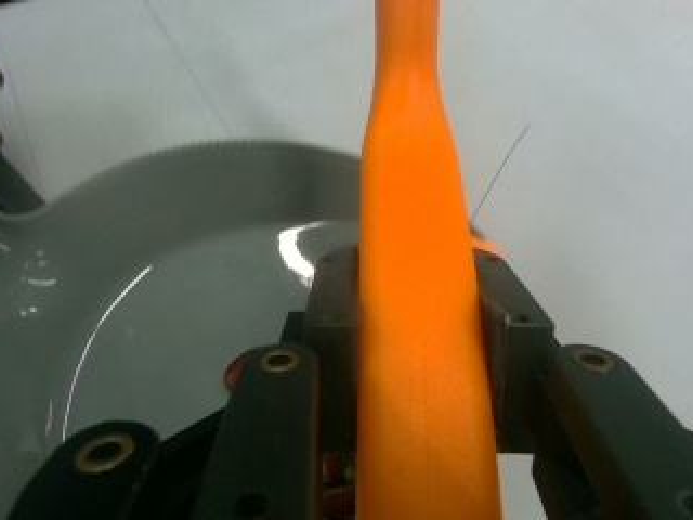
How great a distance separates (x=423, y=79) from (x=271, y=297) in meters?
0.103

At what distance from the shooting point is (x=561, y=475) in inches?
2.67

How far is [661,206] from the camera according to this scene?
194 millimetres

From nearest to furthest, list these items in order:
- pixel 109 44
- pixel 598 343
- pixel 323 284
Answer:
pixel 323 284 < pixel 598 343 < pixel 109 44

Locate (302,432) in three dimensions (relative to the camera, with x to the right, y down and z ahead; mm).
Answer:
(-5, 21, 57)

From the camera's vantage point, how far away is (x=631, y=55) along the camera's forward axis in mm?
248

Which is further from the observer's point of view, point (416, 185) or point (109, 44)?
point (109, 44)

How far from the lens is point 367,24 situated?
282 mm

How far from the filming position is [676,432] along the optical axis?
54mm

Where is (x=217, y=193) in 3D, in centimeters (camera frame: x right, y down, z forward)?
(-5.5, -2.8, 20.4)

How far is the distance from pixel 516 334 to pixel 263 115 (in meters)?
0.207

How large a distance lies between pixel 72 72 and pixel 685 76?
0.338 meters

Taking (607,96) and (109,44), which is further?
(109,44)

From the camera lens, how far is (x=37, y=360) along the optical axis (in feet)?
0.582

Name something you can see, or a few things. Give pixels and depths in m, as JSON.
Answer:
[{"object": "pan", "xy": [176, 293], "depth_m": 0.193}]

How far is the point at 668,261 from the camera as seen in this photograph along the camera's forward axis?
180mm

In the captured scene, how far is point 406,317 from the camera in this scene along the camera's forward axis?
0.084m

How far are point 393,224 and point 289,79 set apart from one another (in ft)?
0.635
